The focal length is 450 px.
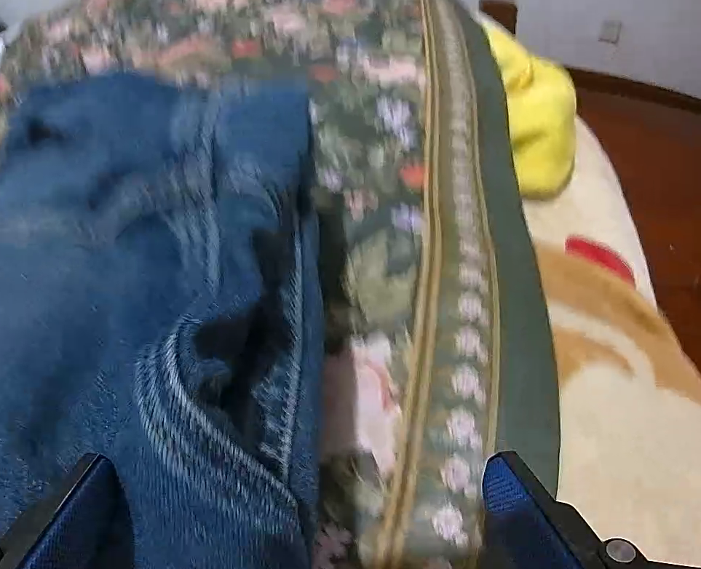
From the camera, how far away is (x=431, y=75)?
0.33 m

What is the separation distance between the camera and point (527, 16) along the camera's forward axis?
123.7cm

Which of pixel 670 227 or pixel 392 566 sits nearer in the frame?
pixel 392 566

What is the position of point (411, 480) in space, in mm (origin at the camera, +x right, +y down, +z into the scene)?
(25, 74, 159)

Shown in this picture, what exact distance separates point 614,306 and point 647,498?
0.12m

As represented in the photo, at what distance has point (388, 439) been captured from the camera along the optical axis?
0.17 metres

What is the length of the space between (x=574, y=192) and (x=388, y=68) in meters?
0.19

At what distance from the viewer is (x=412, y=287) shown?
0.687ft

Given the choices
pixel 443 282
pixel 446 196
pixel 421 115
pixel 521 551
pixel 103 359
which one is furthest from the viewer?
pixel 421 115

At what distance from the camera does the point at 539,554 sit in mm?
75

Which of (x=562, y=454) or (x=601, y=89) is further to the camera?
(x=601, y=89)

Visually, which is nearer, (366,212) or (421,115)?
(366,212)

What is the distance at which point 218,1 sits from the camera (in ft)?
1.70

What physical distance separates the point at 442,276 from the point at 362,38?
287mm

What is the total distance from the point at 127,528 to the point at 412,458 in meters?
0.11

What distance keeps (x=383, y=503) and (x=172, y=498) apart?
9.1 centimetres

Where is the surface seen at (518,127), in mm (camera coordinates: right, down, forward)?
(131, -122, 314)

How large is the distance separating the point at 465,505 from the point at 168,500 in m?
0.11

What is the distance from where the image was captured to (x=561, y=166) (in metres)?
0.33

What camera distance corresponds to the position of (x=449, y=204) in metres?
0.26

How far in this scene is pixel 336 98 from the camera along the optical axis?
0.32 metres

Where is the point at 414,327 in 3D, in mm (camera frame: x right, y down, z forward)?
(29, 19, 197)

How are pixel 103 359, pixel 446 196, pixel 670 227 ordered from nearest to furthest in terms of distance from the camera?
pixel 103 359 → pixel 446 196 → pixel 670 227
